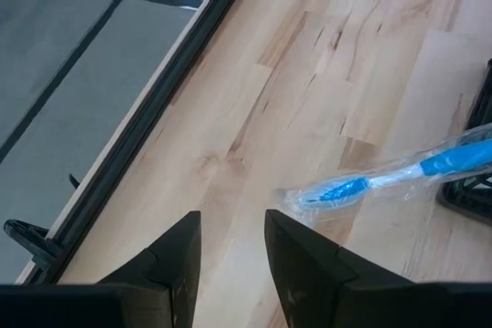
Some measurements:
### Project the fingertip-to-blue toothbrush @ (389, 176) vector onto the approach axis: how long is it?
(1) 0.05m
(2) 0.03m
2

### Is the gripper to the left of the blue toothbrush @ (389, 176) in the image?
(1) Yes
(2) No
1

